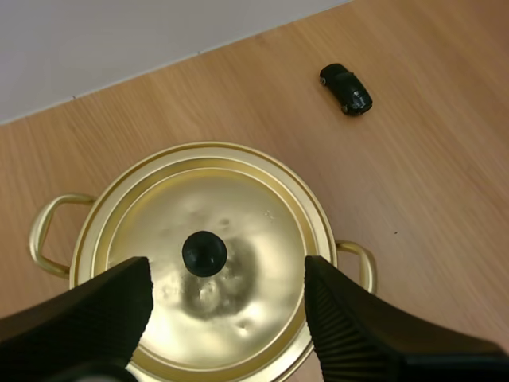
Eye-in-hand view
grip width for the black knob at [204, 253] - 2.5 centimeters
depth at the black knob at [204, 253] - 17.6 centimeters
